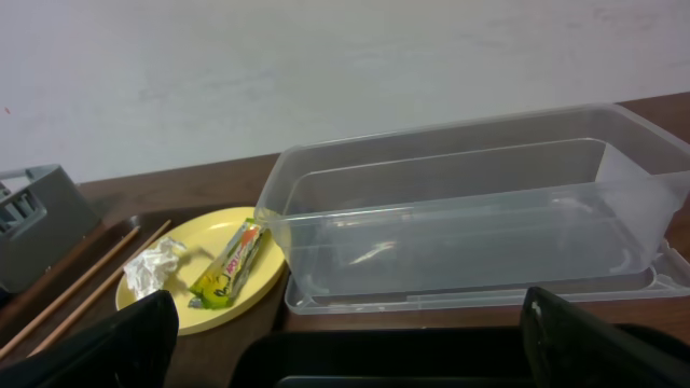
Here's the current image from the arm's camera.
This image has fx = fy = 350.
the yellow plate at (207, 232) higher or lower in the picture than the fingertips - higher
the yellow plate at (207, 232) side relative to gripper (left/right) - left
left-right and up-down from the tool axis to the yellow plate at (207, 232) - 17 cm to the left, 16 cm down
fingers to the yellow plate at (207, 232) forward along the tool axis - 31 cm
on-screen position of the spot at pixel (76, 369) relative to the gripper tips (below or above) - below
